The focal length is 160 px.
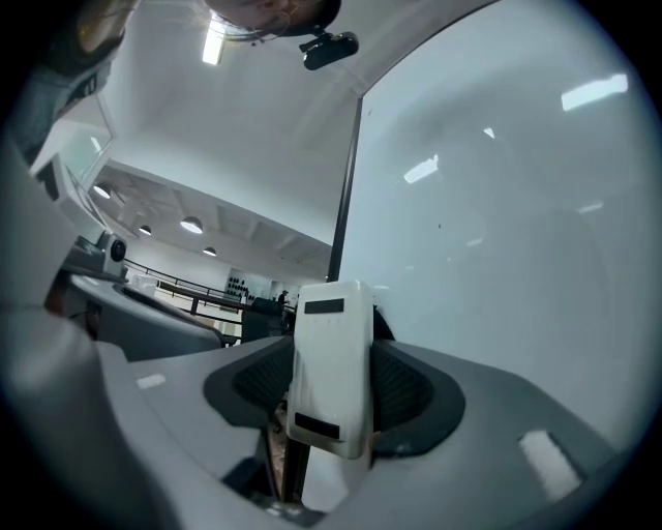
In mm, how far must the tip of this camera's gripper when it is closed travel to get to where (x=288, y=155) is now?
2978

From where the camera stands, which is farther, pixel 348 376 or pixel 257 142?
pixel 257 142

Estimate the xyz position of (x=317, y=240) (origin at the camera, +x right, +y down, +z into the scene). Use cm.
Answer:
(-27.4, -36.9, 273.2)

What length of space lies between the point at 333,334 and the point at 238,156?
2802mm

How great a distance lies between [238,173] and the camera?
1914mm

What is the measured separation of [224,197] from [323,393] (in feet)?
7.93

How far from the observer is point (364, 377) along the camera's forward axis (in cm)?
7.9

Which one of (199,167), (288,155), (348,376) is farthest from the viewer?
(288,155)

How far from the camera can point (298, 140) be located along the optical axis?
7.385 ft

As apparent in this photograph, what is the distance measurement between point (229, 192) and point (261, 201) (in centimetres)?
47.6

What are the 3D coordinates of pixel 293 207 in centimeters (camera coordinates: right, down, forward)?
(-64.7, -88.8, 245.0)

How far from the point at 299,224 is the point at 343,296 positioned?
2543 mm

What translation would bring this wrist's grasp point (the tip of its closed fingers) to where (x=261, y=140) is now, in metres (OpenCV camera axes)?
(-1.127, -1.980, 1.876)

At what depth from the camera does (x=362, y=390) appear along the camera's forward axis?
0.246 feet

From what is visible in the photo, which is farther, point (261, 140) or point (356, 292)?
point (261, 140)

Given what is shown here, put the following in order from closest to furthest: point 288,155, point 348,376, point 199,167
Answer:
point 348,376 → point 199,167 → point 288,155

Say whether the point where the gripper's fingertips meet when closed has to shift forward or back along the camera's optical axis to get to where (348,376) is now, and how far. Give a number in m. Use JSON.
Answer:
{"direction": "back", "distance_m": 0.027}

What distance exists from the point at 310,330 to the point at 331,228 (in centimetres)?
292.2

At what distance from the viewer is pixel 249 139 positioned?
6.187 ft

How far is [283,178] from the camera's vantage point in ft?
7.69

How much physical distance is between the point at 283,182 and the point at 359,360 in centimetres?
276.1

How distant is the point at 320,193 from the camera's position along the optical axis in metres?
2.79

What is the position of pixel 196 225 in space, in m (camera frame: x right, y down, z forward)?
(-2.840, -0.756, 2.593)

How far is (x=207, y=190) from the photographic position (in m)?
1.63

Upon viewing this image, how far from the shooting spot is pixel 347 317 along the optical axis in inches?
3.71
